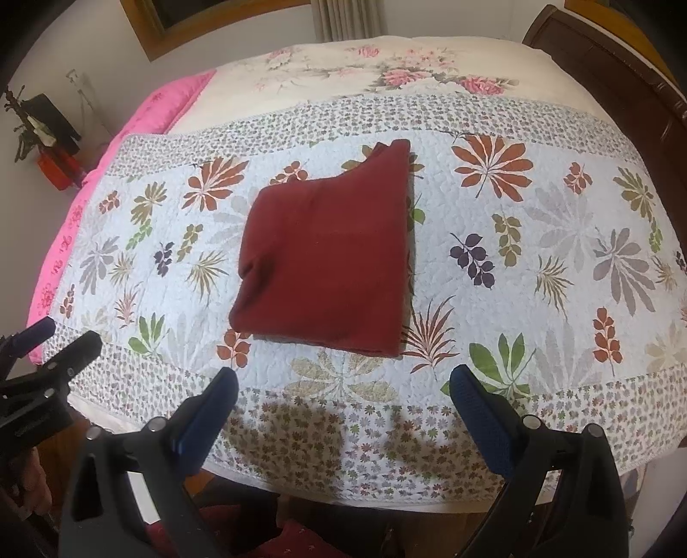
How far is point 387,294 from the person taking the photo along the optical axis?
0.319 meters

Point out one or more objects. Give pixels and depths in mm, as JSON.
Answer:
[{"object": "leaf-patterned quilt", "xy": [536, 257], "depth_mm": 340}, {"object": "dark red garment", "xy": [328, 257], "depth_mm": 350}]

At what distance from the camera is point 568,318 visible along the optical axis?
295 mm

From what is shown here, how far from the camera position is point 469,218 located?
37.8 cm

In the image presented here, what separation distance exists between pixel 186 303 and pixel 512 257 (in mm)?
548

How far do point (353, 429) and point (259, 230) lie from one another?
31.0 cm

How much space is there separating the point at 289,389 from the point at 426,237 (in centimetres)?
30.0

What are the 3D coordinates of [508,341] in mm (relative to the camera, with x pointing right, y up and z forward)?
(228, -67, 309)

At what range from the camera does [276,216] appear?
38.2 centimetres

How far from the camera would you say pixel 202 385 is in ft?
1.175

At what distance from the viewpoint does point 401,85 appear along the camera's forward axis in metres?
0.517

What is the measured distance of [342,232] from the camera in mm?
358

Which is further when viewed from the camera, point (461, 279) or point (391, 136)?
point (391, 136)

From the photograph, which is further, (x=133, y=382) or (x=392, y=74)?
(x=392, y=74)

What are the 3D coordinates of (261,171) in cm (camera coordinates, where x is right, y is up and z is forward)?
(-17.2, 25.5, 49.7)

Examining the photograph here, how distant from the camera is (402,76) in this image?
1.801 ft

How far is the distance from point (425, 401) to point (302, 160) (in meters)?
0.481

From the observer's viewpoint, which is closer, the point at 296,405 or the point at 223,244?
the point at 296,405
